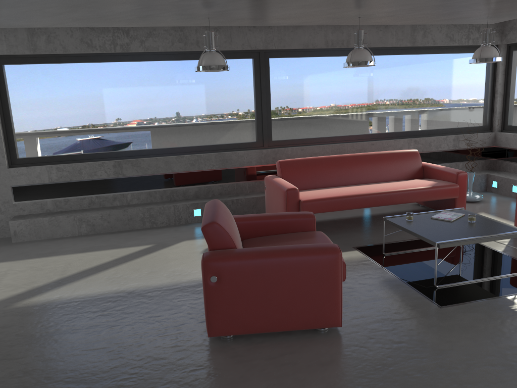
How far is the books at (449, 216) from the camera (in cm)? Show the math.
Endpoints: (431, 217), (464, 214)
Actual size ≈ 36.3 cm
Size in pixels = √((464 - 431)² + (217 - 214)²) = 33 px
Focal length ≈ 450 px
Distance = focal length · actual size / size in pixels = 450 · 36.3 / 33 = 495.0 cm
